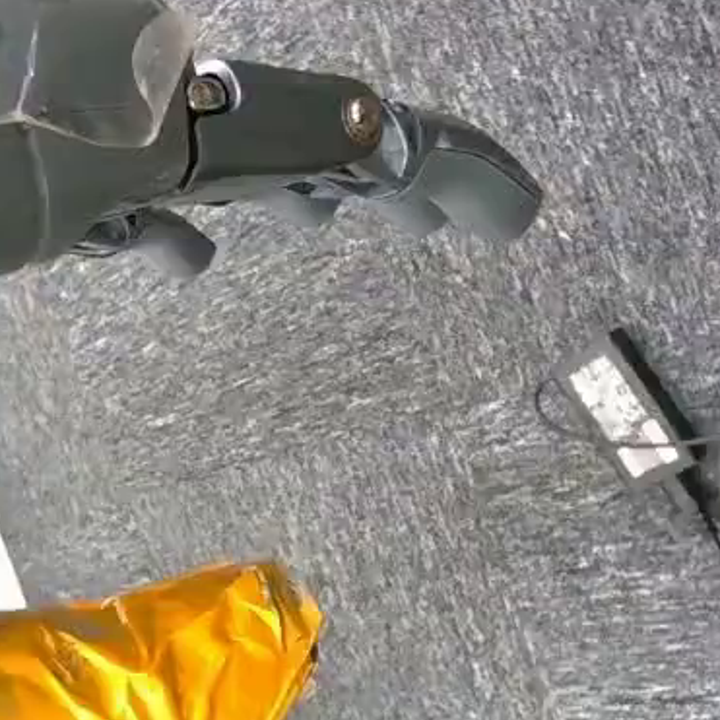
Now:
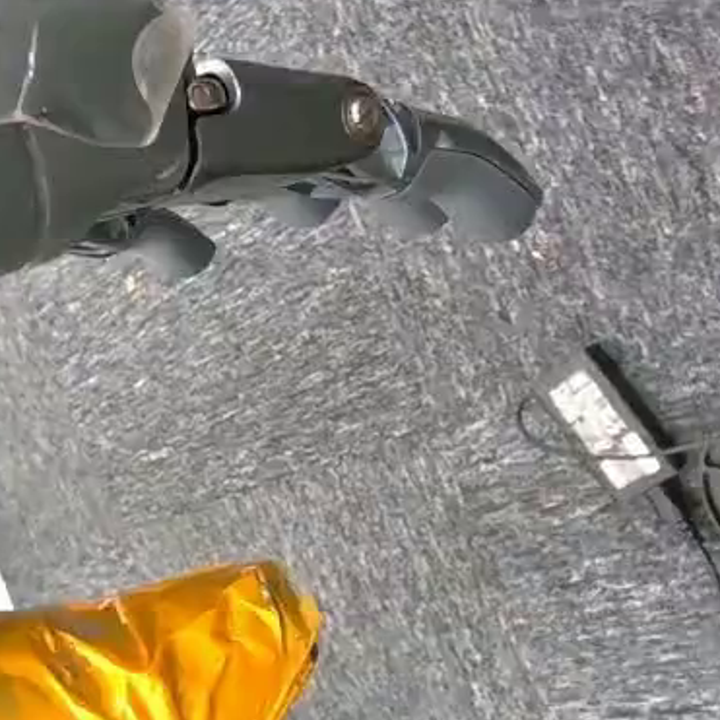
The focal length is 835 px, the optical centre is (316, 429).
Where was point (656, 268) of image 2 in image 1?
[687, 254]
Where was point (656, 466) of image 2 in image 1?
[675, 456]
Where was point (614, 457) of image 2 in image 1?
[632, 444]
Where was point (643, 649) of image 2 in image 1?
[648, 637]
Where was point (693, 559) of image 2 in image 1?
[706, 551]
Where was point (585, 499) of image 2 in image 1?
[598, 486]
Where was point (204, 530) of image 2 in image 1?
[208, 499]
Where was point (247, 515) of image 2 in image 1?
[252, 485]
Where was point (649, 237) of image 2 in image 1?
[681, 222]
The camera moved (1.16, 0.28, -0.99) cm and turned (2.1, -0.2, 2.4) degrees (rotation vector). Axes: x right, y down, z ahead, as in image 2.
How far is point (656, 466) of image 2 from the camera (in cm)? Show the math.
In image 1: (675, 456)
Lens distortion: small
With the camera's turn undone = (675, 456) rotated by (-2.1, 0.2, -2.4) degrees = (680, 472)
Shift in x = 680 − 656 = 24 px
Pixels from centre = 680 − 316 = 364 px
Depth = (focal length × move right − pixels from centre × move ahead) ÷ shift = (835 × 1.16 − 364 × (-0.99)) ÷ 24 = (968.6 − (-360.36)) ÷ 24 = 1328.96 ÷ 24 = 55.4 cm
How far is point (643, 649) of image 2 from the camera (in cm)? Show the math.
In image 1: (648, 637)
Lens distortion: small
With the camera's turn undone = (648, 637) rotated by (-2.1, 0.2, -2.4) degrees = (664, 656)
Shift in x = 664 − 643 = 21 px
Pixels from centre = 664 − 316 = 348 px
Depth = (focal length × move right − pixels from centre × move ahead) ÷ shift = (835 × 1.16 − 348 × (-0.99)) ÷ 21 = (968.6 − (-344.52)) ÷ 21 = 1313.12 ÷ 21 = 62.5 cm
